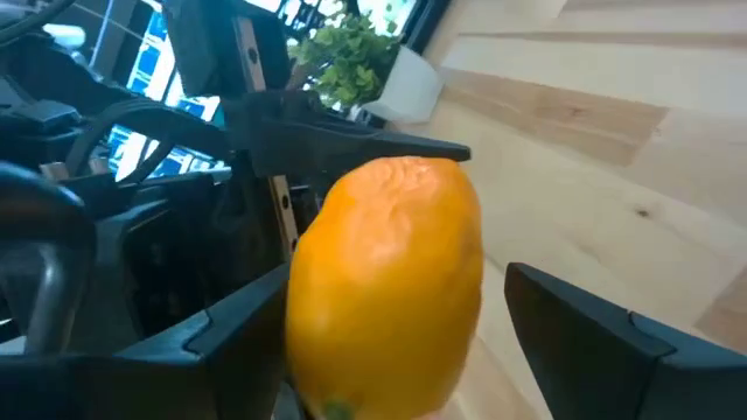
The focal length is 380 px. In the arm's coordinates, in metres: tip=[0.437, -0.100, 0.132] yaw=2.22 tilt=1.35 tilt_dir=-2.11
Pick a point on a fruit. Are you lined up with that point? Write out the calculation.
Fruit: at (388, 263)
Spot straight below the gripper: (677, 377)
Error right in the image ≈ 0.022 m (as if seen from straight overhead; perspective puts the point's pixel left of the landing spot)
Error up in the image ≈ -0.018 m (as if seen from straight overhead; perspective puts the point's pixel above the landing spot)
Image right, in the arm's axes = (cos(yaw), sin(yaw)) = (cos(2.22), sin(2.22)) = (-0.605, 0.797)
Image up, in the arm's axes = (-sin(yaw), cos(yaw)) = (-0.797, -0.605)
Move = error right · image right + error up · image up = 0.022 · (-0.605, 0.797) + (-0.018) · (-0.797, -0.605) = (0.001, 0.028) m
New position = tip + move = (0.437, -0.100) + (0.001, 0.028) = (0.438, -0.072) m
Distance to move = √(0.001² + 0.028²) = 0.028 m
Lined up (within 0.02 m)? 0.028 ≥ 0.02, so no
